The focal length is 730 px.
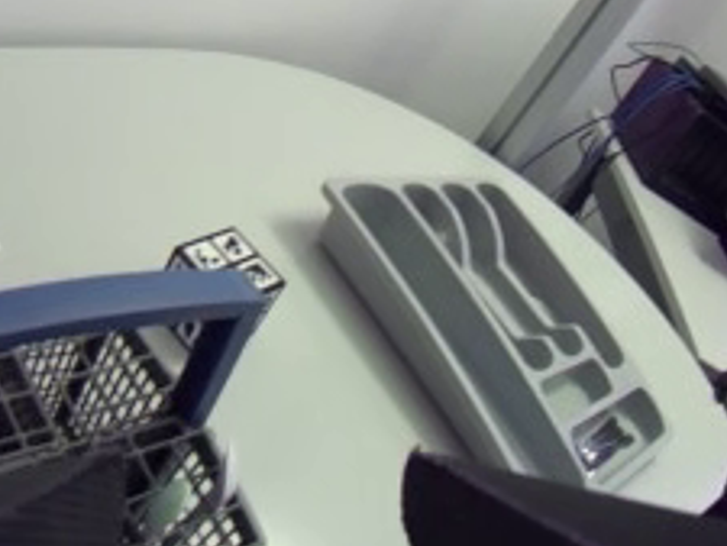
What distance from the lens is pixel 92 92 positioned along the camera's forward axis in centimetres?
66.4

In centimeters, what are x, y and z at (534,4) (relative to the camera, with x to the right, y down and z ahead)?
(33.2, -49.9, 129.0)

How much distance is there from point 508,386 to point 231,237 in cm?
27.6

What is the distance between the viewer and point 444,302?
26.24 inches

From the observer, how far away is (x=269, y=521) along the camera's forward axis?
443 millimetres

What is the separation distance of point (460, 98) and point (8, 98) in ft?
3.166

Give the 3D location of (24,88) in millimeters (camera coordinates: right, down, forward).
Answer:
(-311, -174, 613)

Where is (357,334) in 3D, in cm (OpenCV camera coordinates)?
(-0.5, 5.1, 61.4)

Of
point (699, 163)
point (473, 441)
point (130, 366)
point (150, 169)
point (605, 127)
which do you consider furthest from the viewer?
point (605, 127)

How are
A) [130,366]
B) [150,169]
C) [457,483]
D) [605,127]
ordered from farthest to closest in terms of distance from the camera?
[605,127], [150,169], [130,366], [457,483]

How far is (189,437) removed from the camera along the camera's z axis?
0.312 m

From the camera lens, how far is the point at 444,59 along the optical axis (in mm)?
1244

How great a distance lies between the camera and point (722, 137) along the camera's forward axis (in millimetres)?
1298

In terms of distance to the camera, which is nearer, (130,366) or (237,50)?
(130,366)

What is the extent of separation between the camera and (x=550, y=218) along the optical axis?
3.300ft

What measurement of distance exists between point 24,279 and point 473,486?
458mm

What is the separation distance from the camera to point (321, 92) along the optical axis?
915 mm

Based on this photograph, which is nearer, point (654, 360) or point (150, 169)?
point (150, 169)

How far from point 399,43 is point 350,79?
0.099 meters

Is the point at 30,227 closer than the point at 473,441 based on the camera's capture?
Yes

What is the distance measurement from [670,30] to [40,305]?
6.706ft

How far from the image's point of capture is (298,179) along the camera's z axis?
0.740 metres

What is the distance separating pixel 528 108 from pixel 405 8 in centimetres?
23.9
